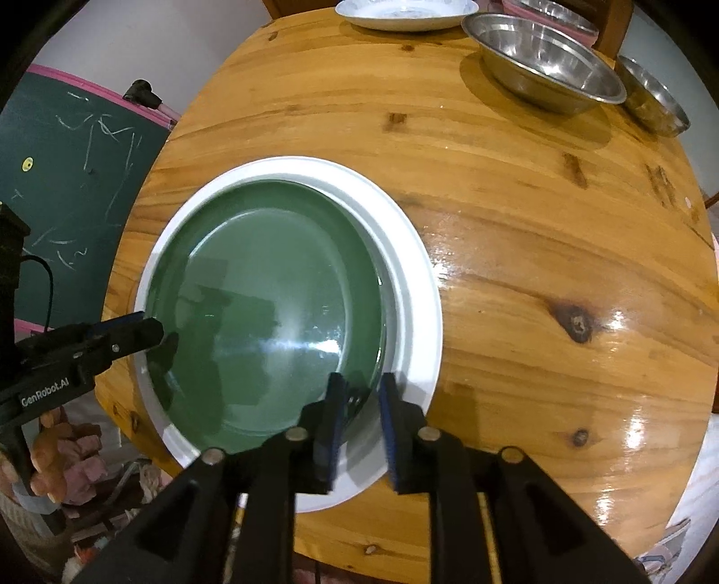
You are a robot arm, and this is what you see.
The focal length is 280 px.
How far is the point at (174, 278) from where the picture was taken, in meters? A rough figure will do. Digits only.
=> 0.17
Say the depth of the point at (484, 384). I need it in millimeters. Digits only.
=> 130
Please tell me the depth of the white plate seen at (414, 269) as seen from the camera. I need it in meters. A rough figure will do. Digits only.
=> 0.13
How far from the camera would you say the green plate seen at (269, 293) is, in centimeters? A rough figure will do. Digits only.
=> 15
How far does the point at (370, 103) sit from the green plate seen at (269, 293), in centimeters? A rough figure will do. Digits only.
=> 16
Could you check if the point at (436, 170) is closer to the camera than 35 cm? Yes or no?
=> Yes.
